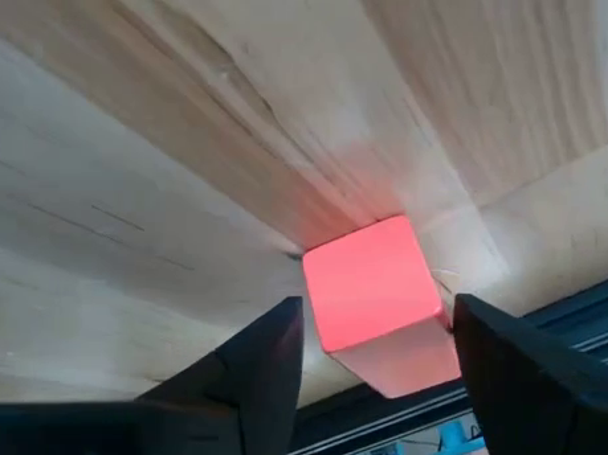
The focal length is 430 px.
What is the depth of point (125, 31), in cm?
6.2
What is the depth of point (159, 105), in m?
0.072
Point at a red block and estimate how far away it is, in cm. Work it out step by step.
Location: (380, 316)
Opposite edges: (321, 338), (436, 292)
Size in the image = √((436 − 321)² + (338 − 292)²) = 124 px
Real size ≈ 2.9 cm
Depth = focal length × real size / size in the image = 430 × 2.9 / 124 = 10.1 cm
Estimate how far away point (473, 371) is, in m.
0.093
